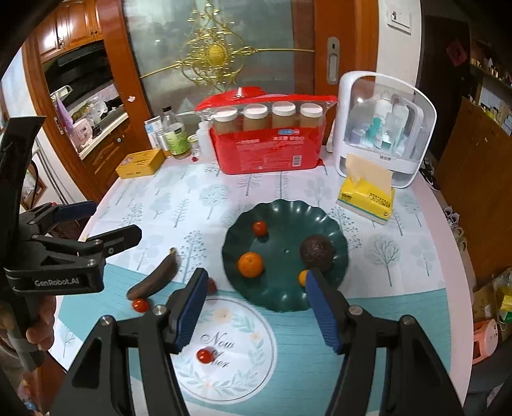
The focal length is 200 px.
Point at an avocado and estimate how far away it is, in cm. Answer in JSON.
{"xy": [317, 250], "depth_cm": 31.4}
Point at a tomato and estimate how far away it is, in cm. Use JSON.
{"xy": [259, 228], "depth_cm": 38.7}
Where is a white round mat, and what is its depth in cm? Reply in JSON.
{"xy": [224, 346], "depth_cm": 27.5}
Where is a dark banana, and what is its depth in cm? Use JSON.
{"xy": [155, 279], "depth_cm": 32.8}
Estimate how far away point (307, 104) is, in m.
0.39
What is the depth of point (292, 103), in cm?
38.6
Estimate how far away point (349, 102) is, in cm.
33.4
